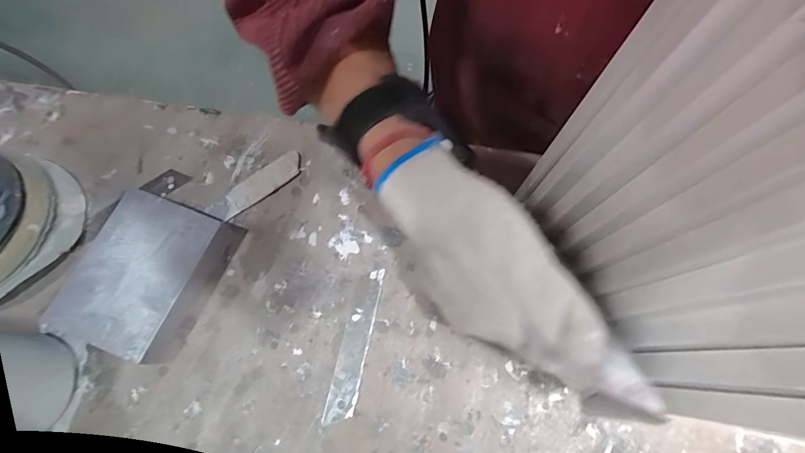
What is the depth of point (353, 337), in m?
0.277
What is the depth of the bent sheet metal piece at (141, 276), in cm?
27.7
